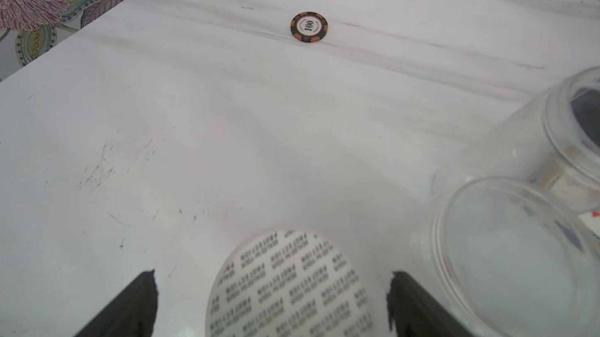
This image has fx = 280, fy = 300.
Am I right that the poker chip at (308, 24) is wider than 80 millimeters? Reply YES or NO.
NO
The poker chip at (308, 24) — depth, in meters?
0.302 meters
